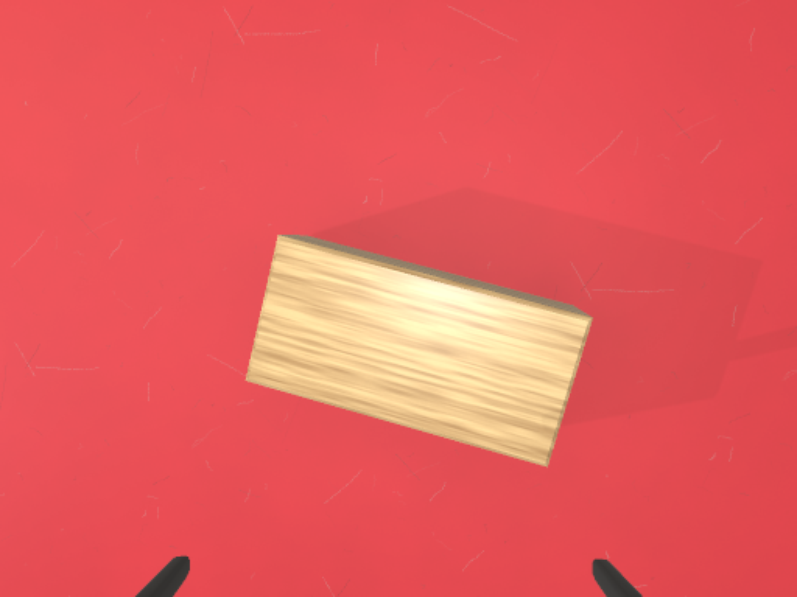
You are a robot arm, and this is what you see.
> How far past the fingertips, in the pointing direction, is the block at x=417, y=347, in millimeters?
To be level with the block at x=417, y=347, the gripper must still advance 39 millimeters.
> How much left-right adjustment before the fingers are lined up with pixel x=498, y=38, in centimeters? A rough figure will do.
To line the gripper up with pixel x=498, y=38, it needs to move 4 centimeters right.
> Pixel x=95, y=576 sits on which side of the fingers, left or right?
To center on pixel x=95, y=576, the arm must translate left.
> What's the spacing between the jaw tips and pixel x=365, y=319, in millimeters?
The distance from the fingertips to pixel x=365, y=319 is 71 millimeters.
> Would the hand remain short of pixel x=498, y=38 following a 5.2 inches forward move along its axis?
No.
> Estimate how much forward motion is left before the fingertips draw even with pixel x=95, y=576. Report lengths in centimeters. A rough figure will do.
The remaining forward travel before the fingers are even with pixel x=95, y=576 is 10 centimeters.
